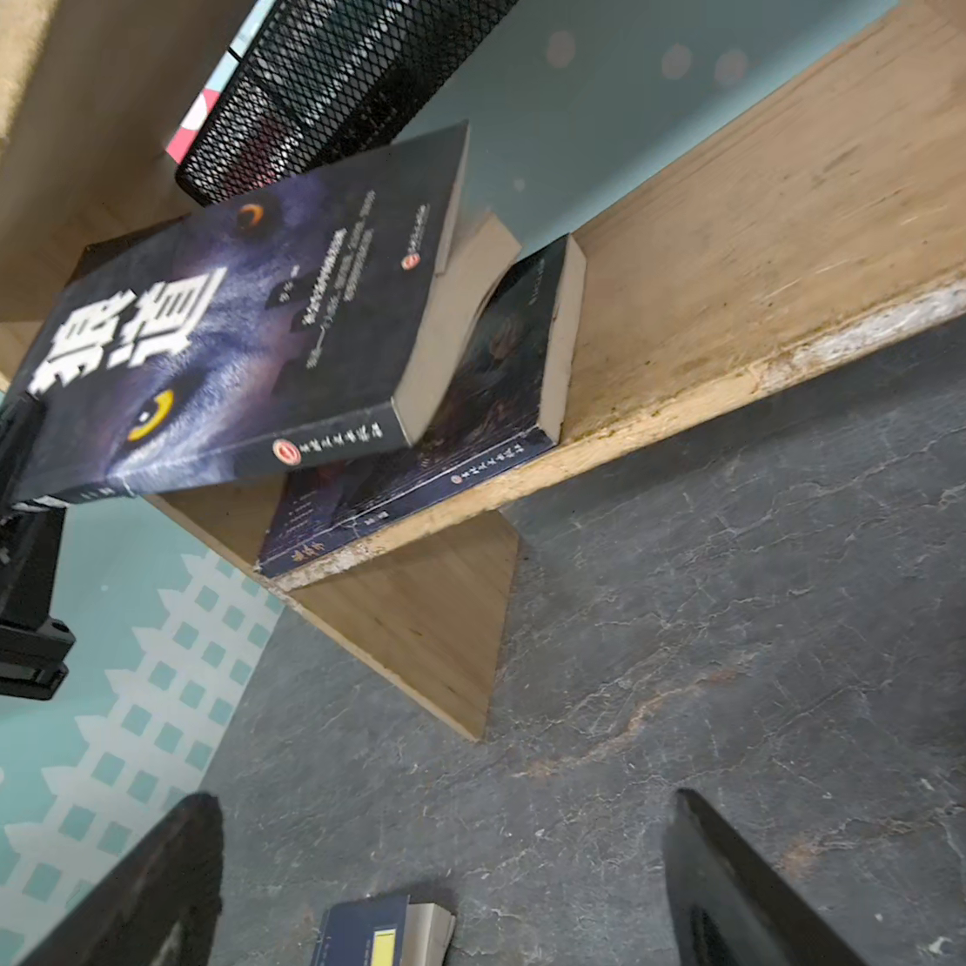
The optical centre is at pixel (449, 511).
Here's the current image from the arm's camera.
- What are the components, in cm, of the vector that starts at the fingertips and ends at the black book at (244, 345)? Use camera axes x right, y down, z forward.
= (-6.6, -10.0, 10.5)
